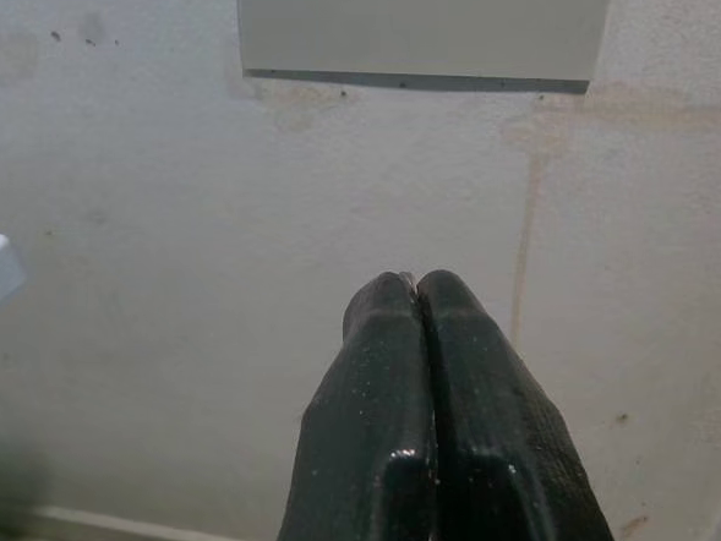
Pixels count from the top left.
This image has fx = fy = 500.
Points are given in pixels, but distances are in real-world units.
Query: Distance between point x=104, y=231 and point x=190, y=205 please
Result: around 124 mm
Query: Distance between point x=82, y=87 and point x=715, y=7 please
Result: around 557 mm
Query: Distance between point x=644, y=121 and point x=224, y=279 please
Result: around 448 mm
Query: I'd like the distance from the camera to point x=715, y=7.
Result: around 365 mm
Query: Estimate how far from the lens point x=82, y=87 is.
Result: around 500 mm
